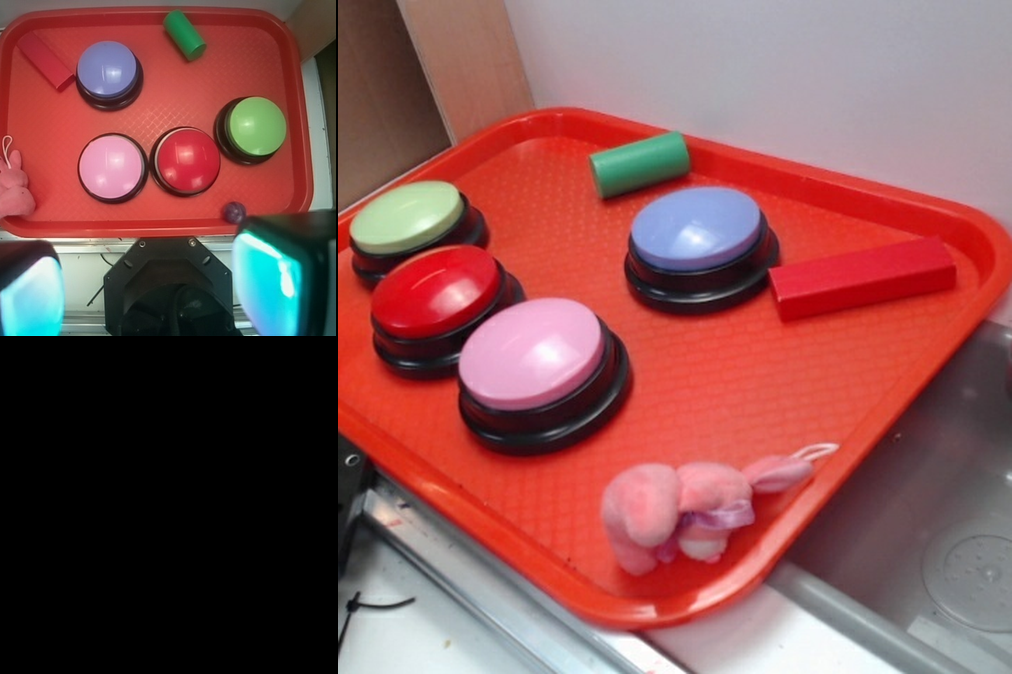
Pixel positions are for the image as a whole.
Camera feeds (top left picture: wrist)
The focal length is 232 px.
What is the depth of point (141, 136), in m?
0.300
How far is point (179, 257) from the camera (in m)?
0.277
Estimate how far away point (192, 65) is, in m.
0.308
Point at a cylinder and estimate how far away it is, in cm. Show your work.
Position in the image: (185, 33)
Endpoints: (168, 13), (199, 56)
Span in pixels = sqrt((199 - 168)**2 + (56 - 13)**2) = 53 px
Real span ~ 6.9 cm
Depth = focal length * real span / span in pixels = 232 * 6.9 / 53 = 30.2 cm
